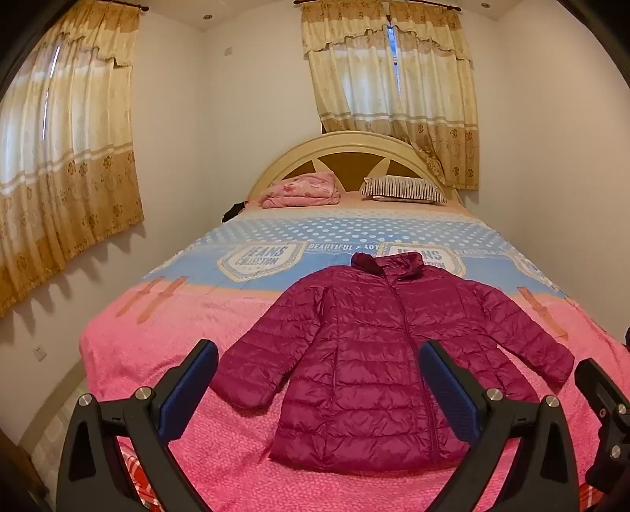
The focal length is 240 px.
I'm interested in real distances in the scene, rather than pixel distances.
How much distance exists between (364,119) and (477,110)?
106.5 centimetres

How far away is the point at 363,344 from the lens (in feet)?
1.375

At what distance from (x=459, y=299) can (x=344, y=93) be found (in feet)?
6.330

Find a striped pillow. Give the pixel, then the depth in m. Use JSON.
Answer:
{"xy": [401, 188], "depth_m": 1.606}

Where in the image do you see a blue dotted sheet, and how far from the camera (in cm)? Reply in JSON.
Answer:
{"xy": [334, 229], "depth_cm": 113.9}

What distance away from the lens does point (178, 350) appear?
44.9 cm

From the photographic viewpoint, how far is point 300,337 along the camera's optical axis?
46.3cm

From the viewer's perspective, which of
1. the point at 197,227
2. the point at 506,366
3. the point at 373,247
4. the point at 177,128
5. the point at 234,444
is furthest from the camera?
the point at 197,227

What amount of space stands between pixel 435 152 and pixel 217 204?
213.5 centimetres

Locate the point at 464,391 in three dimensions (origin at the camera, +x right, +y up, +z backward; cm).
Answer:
(5.4, -4.5, -6.9)

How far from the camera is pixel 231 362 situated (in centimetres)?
39.8

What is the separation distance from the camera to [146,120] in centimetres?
126.1

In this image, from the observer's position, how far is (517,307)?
452 millimetres

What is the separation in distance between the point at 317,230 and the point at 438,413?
95.3 cm

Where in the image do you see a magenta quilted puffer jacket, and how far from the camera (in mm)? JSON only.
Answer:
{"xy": [378, 346], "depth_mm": 416}

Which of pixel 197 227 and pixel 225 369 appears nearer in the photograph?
pixel 225 369

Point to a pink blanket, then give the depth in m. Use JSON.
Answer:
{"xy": [158, 355], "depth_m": 0.429}

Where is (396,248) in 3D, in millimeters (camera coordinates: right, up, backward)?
(306, 83, -885)

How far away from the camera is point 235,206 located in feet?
6.991

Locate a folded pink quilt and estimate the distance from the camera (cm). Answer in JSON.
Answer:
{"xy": [303, 188], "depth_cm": 163.7}

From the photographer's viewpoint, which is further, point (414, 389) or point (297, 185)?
point (297, 185)

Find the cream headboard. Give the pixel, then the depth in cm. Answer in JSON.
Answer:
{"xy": [354, 142], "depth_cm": 178.9}

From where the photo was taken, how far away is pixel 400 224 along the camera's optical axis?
3.744ft
